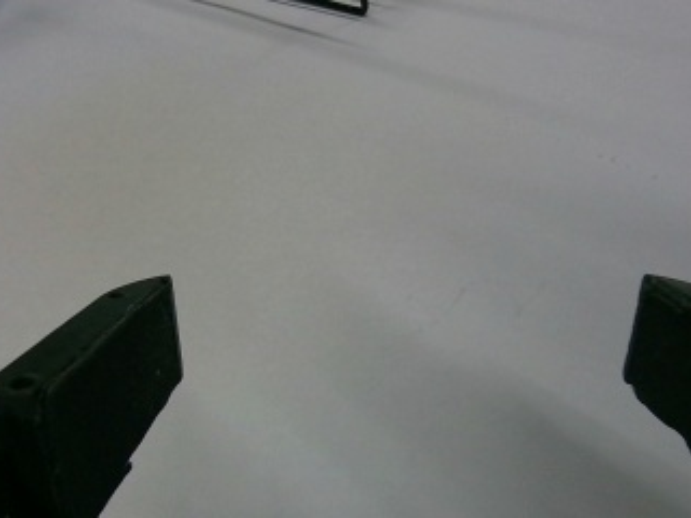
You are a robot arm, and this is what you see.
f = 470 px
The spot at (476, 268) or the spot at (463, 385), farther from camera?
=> the spot at (476, 268)
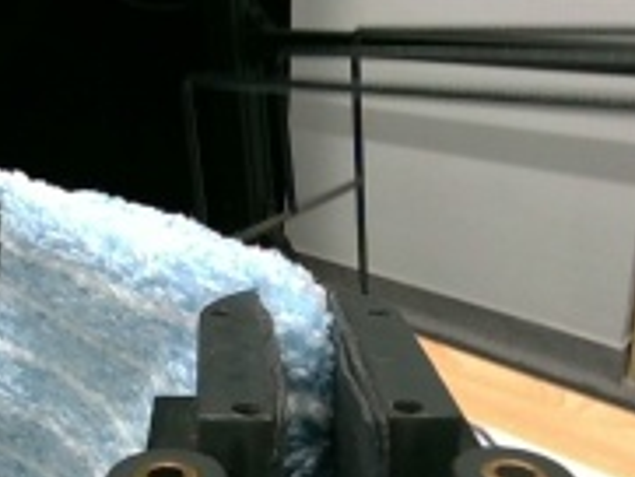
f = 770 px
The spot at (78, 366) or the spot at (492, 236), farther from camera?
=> the spot at (492, 236)
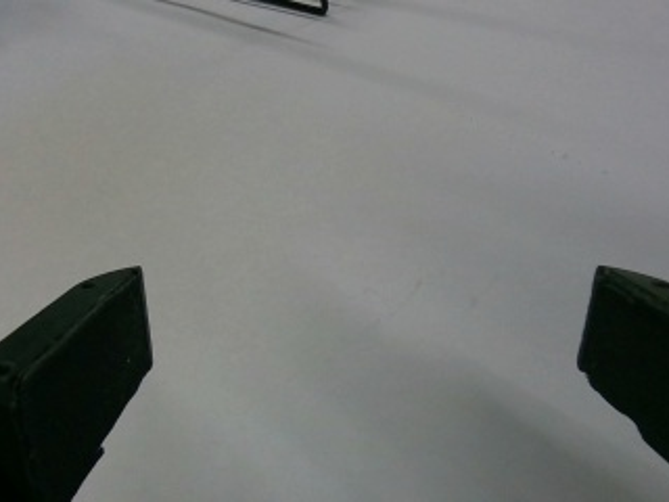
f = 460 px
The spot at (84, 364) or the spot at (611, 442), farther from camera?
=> the spot at (611, 442)
